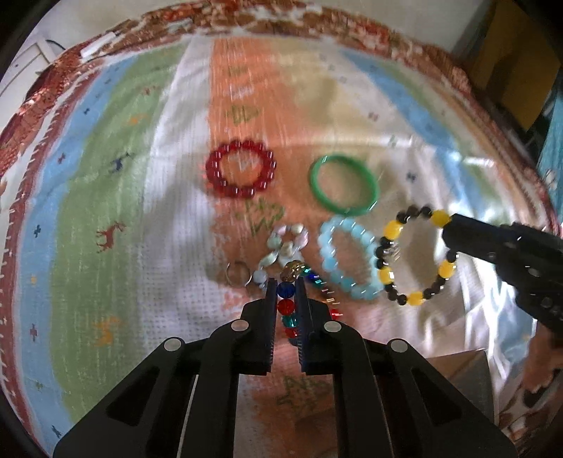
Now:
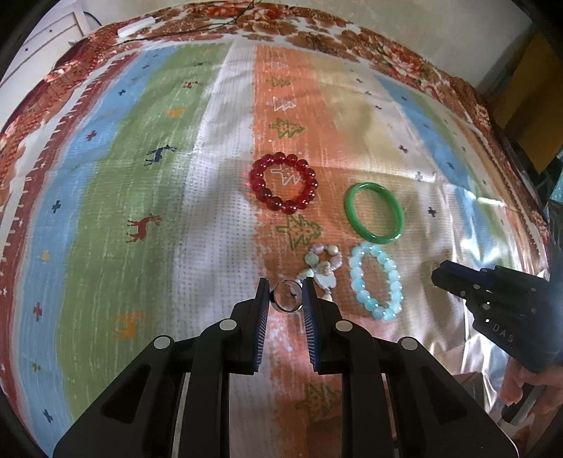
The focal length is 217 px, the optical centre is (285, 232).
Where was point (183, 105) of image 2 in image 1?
[141, 112]
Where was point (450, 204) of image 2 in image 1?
[431, 167]
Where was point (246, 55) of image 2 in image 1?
[202, 52]
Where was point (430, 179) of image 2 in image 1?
[406, 143]
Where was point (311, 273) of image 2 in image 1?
[274, 256]
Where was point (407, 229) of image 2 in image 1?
[383, 198]
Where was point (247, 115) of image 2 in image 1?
[203, 109]
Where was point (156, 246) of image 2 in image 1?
[121, 252]
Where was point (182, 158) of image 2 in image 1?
[140, 162]
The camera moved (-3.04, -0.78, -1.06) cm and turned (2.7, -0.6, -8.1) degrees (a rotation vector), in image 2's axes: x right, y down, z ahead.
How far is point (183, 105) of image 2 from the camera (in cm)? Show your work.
Match in image 1: (141, 112)
Lens distortion: too large to triangulate
Depth ≈ 23.0 cm
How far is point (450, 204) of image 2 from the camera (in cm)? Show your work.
Match in image 1: (431, 167)
Lens distortion: too large to triangulate
Depth ≈ 26.6 cm
